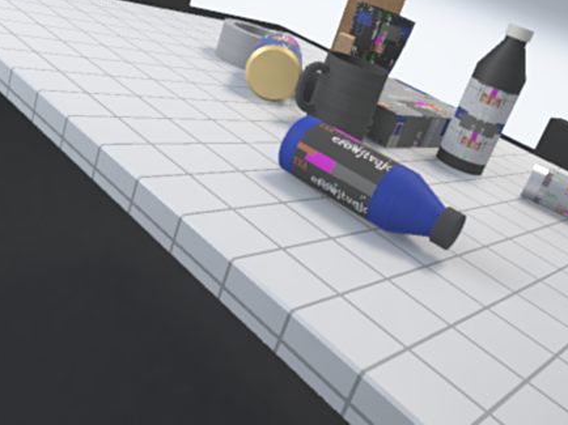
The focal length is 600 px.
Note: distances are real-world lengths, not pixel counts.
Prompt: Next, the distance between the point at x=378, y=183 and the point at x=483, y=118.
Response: About 295 mm.

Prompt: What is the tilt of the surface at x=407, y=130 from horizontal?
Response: About 90 degrees.

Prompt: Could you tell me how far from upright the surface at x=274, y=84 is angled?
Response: About 0 degrees.

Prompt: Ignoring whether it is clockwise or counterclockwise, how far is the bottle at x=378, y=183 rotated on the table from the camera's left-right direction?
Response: About 38 degrees.

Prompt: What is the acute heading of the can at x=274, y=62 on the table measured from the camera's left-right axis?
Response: About 88 degrees.

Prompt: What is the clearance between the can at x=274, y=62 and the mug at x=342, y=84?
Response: About 25 mm.

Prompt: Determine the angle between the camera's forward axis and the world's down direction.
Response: About 66 degrees.

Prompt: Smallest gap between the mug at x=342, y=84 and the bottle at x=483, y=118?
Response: About 104 mm.

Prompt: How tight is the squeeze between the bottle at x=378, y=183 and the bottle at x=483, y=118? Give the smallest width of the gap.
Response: About 241 mm.

